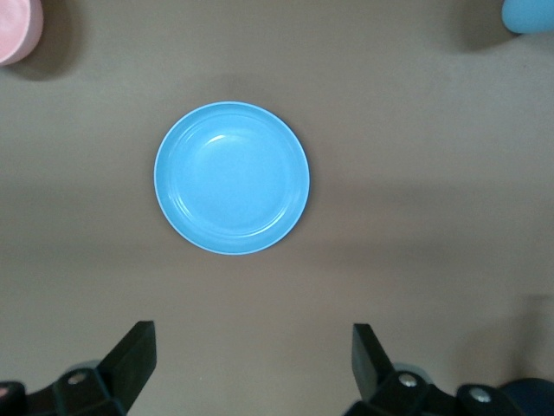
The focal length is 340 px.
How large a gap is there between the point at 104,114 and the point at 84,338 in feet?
1.107

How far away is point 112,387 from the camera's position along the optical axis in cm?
11.3

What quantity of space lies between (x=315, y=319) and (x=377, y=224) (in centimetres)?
16.9

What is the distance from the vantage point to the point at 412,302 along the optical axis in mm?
495

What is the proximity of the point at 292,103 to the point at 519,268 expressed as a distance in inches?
15.91

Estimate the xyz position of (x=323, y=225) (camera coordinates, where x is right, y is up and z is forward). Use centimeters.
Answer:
(6.1, -2.3, 46.7)

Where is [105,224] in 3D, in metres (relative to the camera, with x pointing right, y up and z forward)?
(-0.243, -0.022, 0.466)

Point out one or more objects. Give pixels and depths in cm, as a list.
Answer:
- blue plate (232, 177): 44.8 cm

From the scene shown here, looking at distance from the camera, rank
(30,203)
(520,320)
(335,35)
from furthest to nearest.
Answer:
(520,320), (30,203), (335,35)

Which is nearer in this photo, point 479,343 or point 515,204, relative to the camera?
point 515,204

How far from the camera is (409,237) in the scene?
47.1cm

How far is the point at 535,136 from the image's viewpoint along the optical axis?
438mm

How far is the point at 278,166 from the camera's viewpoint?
0.444 meters

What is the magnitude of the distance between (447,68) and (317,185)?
8.67 inches

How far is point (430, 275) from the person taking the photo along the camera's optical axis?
1.592 ft

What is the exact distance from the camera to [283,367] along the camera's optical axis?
0.522m

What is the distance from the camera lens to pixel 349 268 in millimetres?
482

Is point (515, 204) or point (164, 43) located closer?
point (164, 43)
